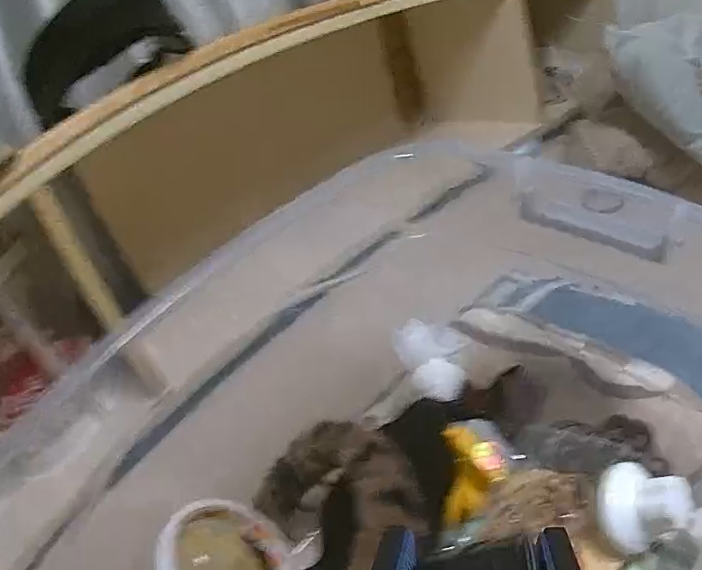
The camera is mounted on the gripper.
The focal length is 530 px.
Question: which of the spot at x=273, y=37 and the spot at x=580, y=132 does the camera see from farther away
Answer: The spot at x=580, y=132.

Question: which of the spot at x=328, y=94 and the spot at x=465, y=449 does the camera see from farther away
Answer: The spot at x=328, y=94.

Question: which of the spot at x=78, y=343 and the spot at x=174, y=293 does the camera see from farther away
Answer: The spot at x=78, y=343.

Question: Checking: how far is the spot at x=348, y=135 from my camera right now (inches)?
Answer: 35.5 in.

